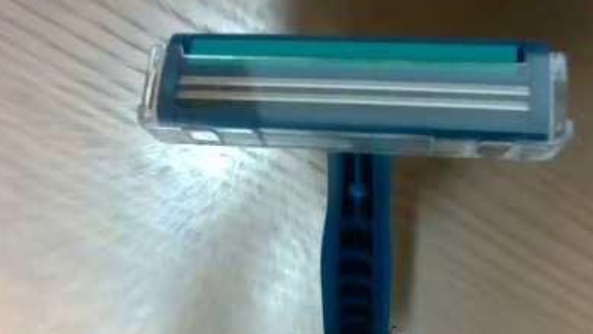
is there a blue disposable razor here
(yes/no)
yes
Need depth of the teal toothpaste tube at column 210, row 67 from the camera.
teal toothpaste tube not visible
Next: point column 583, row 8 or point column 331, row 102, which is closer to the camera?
point column 331, row 102
